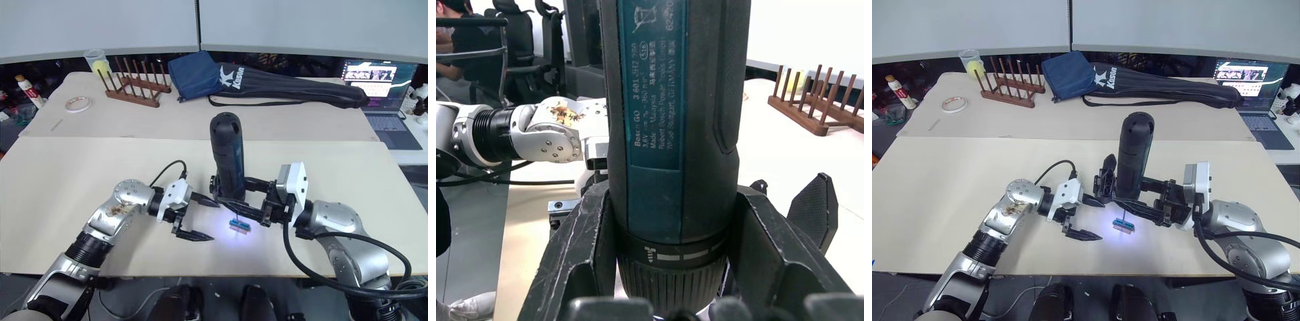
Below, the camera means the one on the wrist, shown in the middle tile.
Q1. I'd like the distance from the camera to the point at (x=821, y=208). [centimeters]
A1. 13.5 centimeters

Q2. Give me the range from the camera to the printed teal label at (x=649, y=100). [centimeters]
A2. 6.0 centimeters

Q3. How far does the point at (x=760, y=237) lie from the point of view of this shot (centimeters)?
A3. 6.4 centimeters

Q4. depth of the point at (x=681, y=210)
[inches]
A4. 2.6 inches

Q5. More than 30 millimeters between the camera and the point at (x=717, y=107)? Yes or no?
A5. yes

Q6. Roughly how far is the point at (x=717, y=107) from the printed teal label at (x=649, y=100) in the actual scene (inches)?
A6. 0.6 inches

